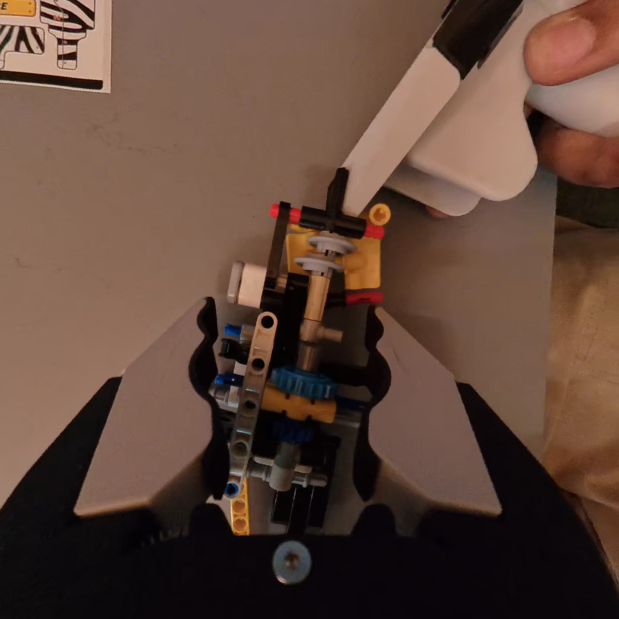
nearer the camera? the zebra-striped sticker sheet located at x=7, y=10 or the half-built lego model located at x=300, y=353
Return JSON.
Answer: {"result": "half-built lego model"}
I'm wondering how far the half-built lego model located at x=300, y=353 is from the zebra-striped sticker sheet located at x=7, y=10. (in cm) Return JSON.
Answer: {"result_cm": 20.9}
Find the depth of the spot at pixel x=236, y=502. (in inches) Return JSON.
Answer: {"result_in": 5.3}
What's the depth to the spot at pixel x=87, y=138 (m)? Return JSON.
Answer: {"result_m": 0.160}
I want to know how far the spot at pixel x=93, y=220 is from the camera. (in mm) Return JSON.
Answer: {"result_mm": 156}
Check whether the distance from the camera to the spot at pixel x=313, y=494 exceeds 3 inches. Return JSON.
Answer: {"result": true}
